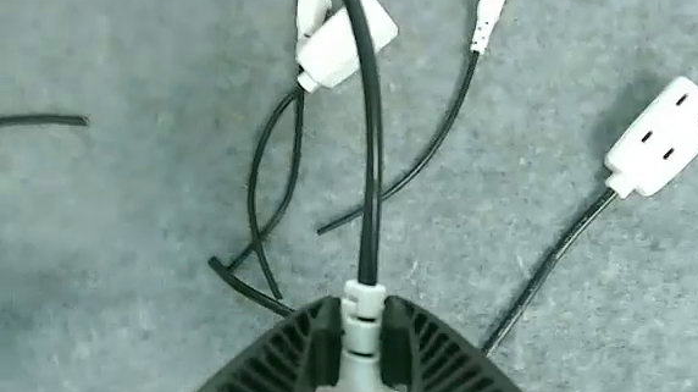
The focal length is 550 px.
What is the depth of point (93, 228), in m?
0.320
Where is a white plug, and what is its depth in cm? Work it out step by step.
Position in the image: (685, 119)
Opposite edges: (637, 118), (686, 164)
Span in the image = sqrt((686 - 637)**2 + (164 - 118)**2) = 67 px
Real span ~ 3.0 cm
Depth = focal length * real span / span in the image = 550 * 3.0 / 67 = 24.6 cm
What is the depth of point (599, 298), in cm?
26.0
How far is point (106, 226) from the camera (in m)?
0.318
